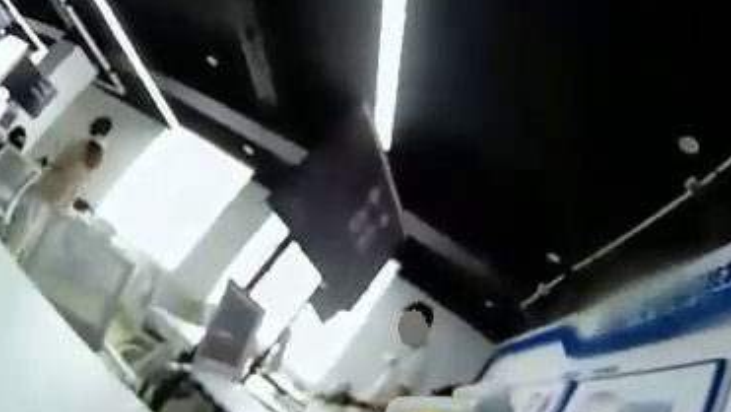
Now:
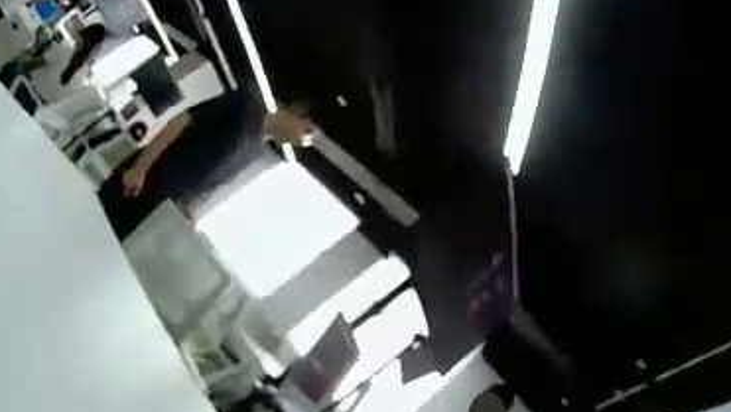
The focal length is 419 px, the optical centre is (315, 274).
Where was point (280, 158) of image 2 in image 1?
[164, 126]
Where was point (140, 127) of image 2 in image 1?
[20, 132]
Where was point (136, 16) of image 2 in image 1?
[0, 22]
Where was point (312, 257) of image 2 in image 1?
[215, 215]
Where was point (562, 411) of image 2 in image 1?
[489, 312]
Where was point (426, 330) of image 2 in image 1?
[320, 275]
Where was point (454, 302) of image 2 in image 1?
[341, 243]
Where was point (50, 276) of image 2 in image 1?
out of view
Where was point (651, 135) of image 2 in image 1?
[525, 43]
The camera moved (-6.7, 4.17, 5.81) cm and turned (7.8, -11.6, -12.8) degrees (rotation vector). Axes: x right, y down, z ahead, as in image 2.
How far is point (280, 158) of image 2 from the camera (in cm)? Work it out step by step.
In image 1: (164, 126)
Lens distortion: too large to triangulate
Estimated depth ≈ 585.1 cm
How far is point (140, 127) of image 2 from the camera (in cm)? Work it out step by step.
In image 1: (20, 132)
Lens distortion: too large to triangulate
Estimated depth ≈ 319.3 cm
